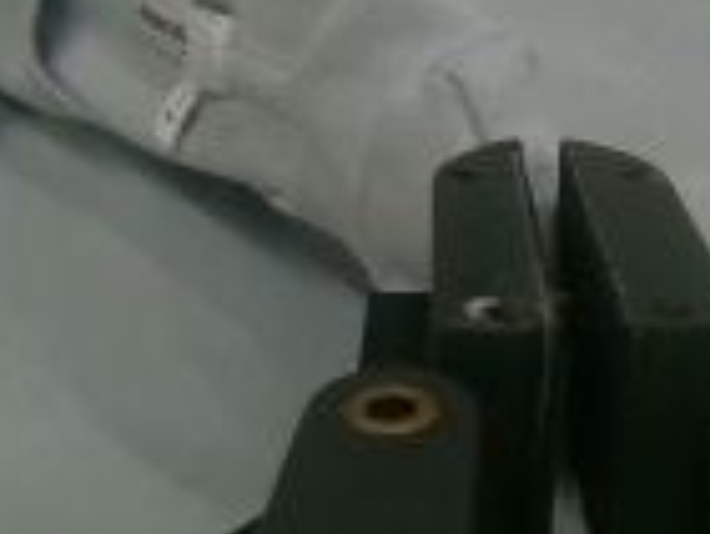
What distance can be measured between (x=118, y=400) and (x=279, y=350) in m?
0.034

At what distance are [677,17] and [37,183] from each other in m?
0.170

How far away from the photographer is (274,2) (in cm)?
20.1

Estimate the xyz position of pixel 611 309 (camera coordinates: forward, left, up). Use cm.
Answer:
(7.6, -1.8, -0.3)

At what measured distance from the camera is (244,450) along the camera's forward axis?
20.2 cm

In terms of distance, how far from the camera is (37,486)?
214 millimetres

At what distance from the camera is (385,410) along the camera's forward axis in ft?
0.234

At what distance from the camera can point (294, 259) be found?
0.778ft

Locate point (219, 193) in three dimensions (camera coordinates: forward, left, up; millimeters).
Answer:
(265, 32, 18)

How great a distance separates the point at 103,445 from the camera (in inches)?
8.46

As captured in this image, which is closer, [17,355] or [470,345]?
[470,345]

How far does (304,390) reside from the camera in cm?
20.7

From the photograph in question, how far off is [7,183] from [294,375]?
0.423ft

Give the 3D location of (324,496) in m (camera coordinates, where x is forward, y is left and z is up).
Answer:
(0.063, 0.002, -0.013)

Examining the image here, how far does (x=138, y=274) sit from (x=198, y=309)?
0.078 feet

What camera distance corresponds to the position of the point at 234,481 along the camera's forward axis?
197 millimetres

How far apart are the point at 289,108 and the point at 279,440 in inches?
2.34

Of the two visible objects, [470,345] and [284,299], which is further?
[284,299]

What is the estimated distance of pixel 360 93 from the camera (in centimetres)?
17.6

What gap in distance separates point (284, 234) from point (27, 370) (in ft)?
0.200
